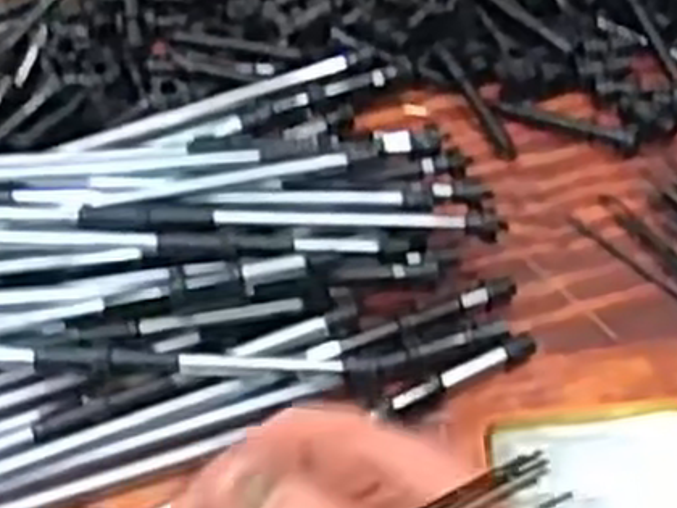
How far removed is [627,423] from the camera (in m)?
0.59

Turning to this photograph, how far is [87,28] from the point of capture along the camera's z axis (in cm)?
81.9

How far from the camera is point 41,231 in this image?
649mm

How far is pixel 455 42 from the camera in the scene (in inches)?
30.33

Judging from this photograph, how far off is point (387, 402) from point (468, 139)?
0.706 feet

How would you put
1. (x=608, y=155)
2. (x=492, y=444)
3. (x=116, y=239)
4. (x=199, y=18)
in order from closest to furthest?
(x=492, y=444), (x=116, y=239), (x=608, y=155), (x=199, y=18)

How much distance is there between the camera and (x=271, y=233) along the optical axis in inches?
25.34

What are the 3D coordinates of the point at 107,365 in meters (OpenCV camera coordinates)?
(-0.114, 0.055, 0.593)

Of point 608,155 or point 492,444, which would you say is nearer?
point 492,444

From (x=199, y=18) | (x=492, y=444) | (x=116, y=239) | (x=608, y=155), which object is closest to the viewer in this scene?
(x=492, y=444)

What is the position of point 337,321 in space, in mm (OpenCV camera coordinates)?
(0, 35, 625)

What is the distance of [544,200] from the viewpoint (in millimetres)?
703

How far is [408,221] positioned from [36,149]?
0.762ft

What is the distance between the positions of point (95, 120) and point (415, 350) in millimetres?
265

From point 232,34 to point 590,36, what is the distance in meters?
0.24

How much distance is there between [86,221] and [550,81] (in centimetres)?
30.9

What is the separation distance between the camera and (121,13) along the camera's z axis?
820mm

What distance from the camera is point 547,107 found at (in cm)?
75.6

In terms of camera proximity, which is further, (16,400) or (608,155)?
(608,155)

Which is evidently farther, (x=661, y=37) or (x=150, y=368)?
(x=661, y=37)

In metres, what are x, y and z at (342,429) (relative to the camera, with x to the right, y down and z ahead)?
(0.001, 0.047, 0.319)

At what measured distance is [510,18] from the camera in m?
0.79

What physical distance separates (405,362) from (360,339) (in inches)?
1.27
